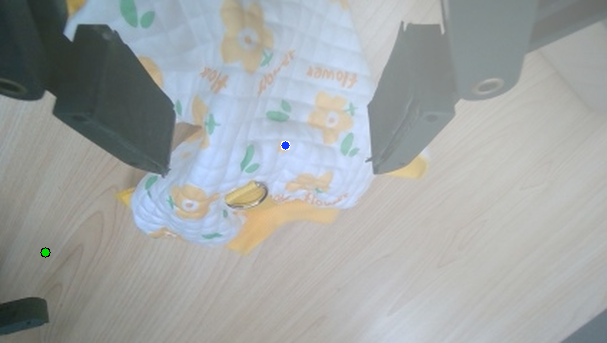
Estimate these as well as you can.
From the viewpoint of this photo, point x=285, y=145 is 0.179 m away.
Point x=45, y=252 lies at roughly 0.261 m from the camera.
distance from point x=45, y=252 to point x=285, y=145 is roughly 0.239 m
